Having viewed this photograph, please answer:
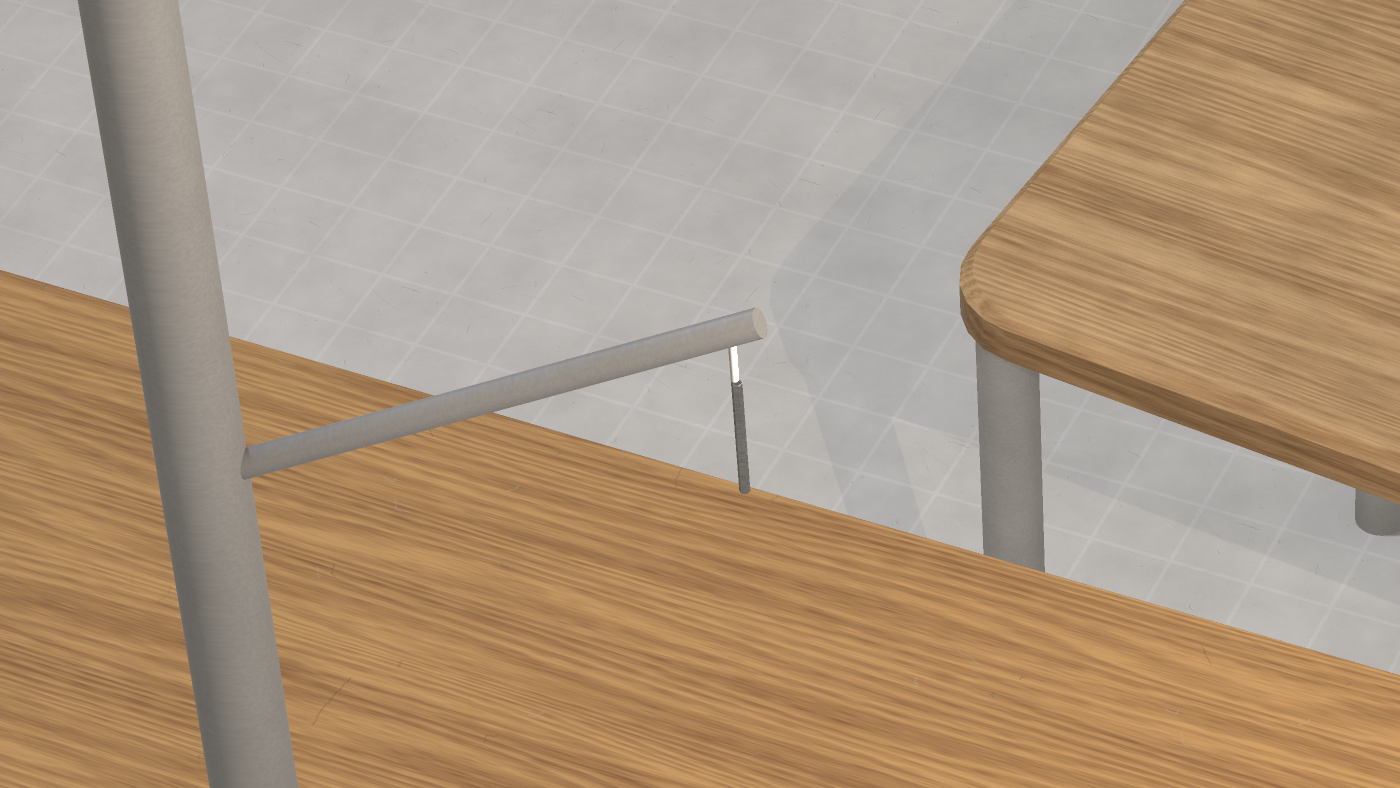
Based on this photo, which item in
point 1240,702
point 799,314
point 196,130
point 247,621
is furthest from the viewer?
point 799,314

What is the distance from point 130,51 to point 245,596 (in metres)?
0.20

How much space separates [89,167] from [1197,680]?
1543mm

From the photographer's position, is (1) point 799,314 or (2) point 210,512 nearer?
(2) point 210,512

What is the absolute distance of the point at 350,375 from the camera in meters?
2.11

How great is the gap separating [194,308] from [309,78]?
1872 millimetres

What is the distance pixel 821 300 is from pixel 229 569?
163.9 centimetres

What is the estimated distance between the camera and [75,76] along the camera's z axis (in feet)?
11.38

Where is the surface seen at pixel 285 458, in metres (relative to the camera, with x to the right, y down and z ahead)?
(-0.116, 0.018, 1.634)

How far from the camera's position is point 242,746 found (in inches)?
67.10

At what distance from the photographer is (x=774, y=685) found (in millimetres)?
1982

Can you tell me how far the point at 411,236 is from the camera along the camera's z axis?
3.34 m

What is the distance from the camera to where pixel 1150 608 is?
6.558 ft

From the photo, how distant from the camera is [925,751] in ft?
6.42

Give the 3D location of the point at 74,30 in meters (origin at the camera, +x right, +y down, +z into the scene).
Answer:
(-0.374, -0.217, 3.502)

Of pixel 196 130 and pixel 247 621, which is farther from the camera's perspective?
pixel 247 621

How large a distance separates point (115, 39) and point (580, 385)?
16.5cm

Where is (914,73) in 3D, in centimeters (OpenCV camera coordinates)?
(12.5, -18.7, 342.4)

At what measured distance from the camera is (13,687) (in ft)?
6.57

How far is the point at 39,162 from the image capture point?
134.34 inches

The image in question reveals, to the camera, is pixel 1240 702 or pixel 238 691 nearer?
pixel 238 691

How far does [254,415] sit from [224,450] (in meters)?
0.47

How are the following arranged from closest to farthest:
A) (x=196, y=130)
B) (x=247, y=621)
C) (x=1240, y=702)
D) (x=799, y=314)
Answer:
(x=196, y=130) → (x=247, y=621) → (x=1240, y=702) → (x=799, y=314)
